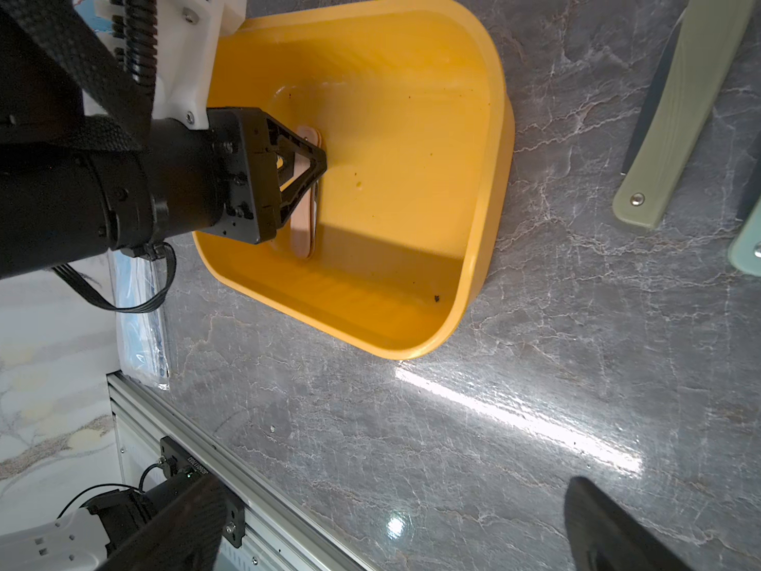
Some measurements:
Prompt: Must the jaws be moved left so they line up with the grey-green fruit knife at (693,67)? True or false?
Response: False

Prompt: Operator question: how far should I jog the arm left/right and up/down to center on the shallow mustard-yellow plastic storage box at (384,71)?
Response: The move is 6 millimeters left and 111 millimeters up.

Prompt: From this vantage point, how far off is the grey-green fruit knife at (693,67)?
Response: Depth: 152 millimeters.

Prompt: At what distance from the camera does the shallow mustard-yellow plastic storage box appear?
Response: Around 225 millimeters.

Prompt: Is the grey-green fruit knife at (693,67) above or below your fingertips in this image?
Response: In the image, the grey-green fruit knife at (693,67) is above the fingertips.

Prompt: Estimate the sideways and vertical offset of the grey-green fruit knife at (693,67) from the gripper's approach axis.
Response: To line the gripper up with the grey-green fruit knife at (693,67) in its own frame, it should move 131 millimeters right and 105 millimeters up.

